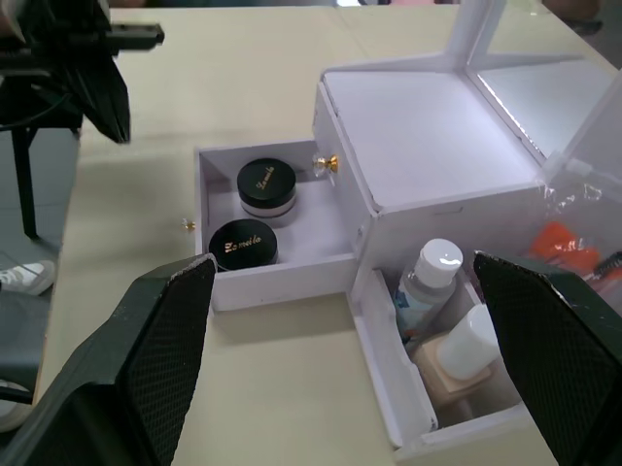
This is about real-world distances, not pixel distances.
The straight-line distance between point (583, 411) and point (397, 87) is 29 centimetres.
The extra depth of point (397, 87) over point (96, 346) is 25 centimetres.
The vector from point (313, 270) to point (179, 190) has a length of 18 centimetres.
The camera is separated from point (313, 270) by 28 centimetres.
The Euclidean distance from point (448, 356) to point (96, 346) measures 19 centimetres.
